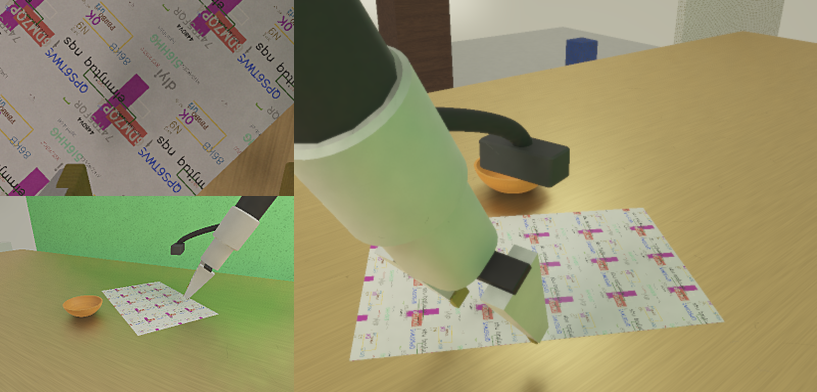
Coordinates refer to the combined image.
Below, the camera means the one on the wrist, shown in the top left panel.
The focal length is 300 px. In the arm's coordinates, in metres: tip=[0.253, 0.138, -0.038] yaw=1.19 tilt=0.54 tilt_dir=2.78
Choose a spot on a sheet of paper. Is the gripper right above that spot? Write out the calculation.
Sheet of paper: at (141, 45)
Spot straight below the gripper: (186, 165)
Gap right in the picture: about -0.018 m
Gap up in the picture: about 0.050 m
Picture right, in the arm's axes = (cos(yaw), sin(yaw)) = (cos(1.19), sin(1.19)) = (0.372, 0.928)
Picture up, in the arm's axes = (-sin(yaw), cos(yaw)) = (-0.928, 0.372)
Move = gap right * picture right + gap up * picture up = -0.018 * (0.372, 0.928) + 0.050 * (-0.928, 0.372) = (-0.053, 0.002) m
Goal = tip + move = (0.253, 0.138) + (-0.053, 0.002) = (0.200, 0.140) m
Length of the move = sqrt((-0.053)^2 + 0.002^2) = 0.053 m
Lined up (within 0.02 m)? 0.053 >= 0.02, so no
